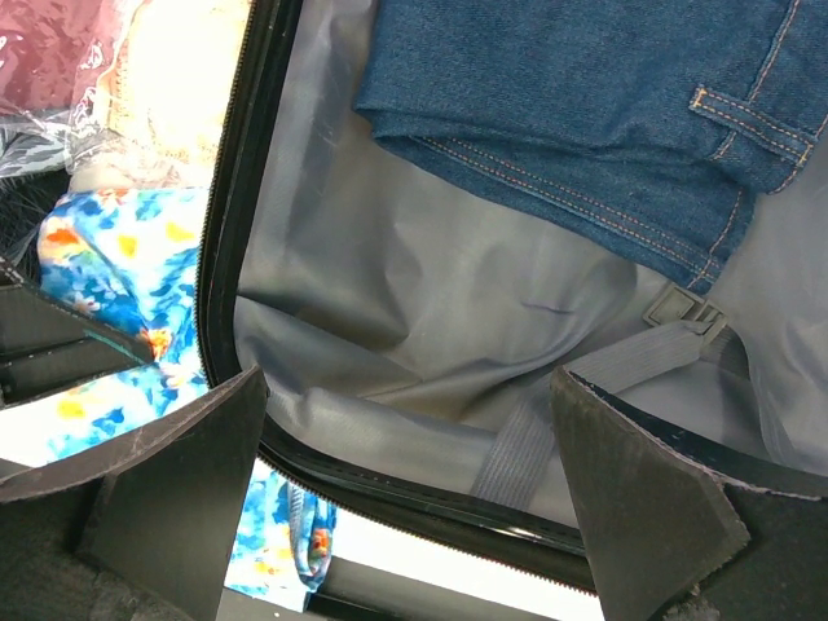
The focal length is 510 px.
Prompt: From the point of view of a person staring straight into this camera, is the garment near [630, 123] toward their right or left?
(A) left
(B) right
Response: A

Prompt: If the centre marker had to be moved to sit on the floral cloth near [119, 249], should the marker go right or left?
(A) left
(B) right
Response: A

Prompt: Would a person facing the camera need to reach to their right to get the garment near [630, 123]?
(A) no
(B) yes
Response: A

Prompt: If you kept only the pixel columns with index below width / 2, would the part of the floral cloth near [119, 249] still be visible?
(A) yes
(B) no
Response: A

